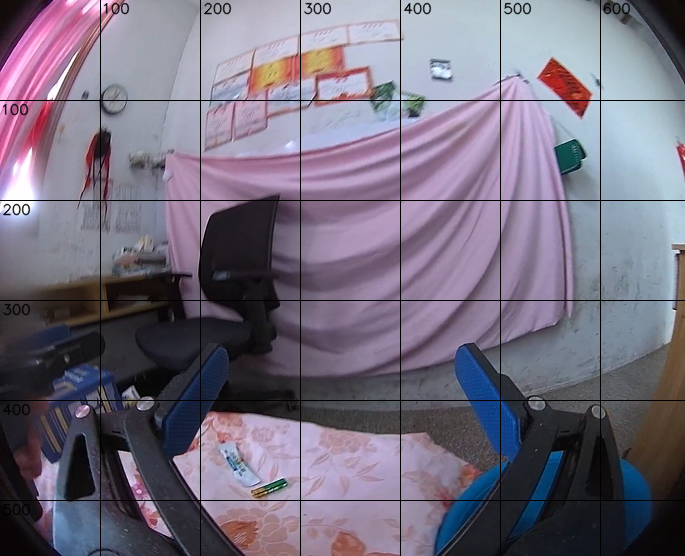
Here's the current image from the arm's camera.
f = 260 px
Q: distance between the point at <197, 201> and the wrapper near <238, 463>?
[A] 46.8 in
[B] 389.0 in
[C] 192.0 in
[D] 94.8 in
A
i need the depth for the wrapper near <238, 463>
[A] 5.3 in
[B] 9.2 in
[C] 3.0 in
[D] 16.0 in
B
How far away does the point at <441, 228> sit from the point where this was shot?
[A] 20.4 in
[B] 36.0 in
B
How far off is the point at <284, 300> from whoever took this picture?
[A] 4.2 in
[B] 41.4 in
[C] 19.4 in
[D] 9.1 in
B
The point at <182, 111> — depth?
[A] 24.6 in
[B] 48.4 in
B
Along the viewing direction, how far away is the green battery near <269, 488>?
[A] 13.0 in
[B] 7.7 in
B
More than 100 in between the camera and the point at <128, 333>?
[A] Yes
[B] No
B
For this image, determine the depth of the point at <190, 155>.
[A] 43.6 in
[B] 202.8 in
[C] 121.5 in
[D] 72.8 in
A
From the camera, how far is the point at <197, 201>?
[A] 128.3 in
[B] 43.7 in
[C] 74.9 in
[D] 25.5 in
B
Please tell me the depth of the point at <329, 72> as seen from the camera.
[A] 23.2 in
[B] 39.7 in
B
